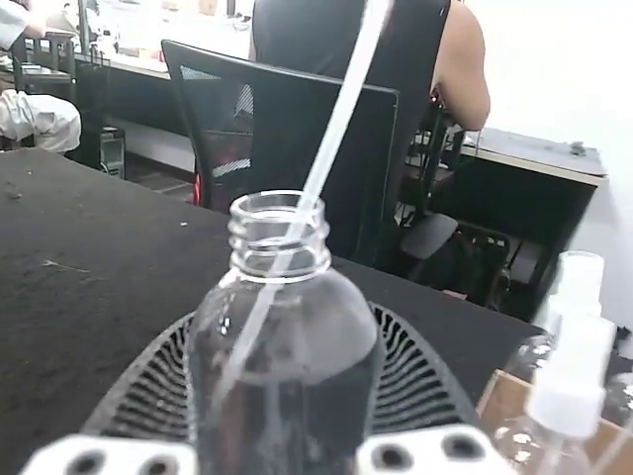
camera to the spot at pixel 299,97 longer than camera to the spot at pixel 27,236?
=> Yes
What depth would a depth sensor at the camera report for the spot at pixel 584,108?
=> 144 centimetres.
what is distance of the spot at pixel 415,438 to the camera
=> I'd estimate 8 centimetres.
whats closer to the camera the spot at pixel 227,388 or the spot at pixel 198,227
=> I'd say the spot at pixel 227,388.
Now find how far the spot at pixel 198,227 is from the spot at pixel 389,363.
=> ~41 centimetres
